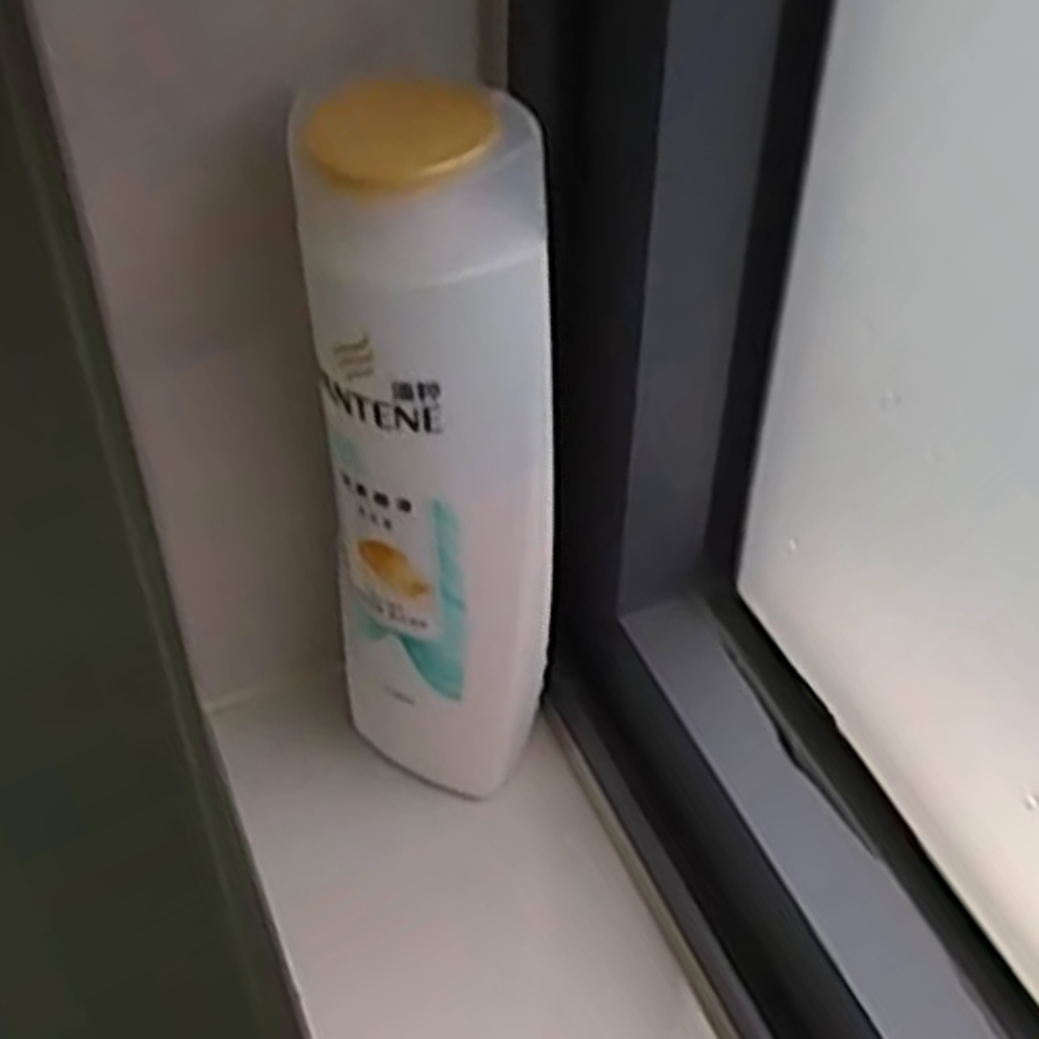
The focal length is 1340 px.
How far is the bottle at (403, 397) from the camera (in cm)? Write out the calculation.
Endpoints: (412, 80), (448, 791)
True size ≈ 18.7 cm
Size in the image = √((448 - 412)² + (791 - 80)²) = 712 px
Distance = focal length · true size / size in the image = 1340 · 18.7 / 712 = 35.2 cm
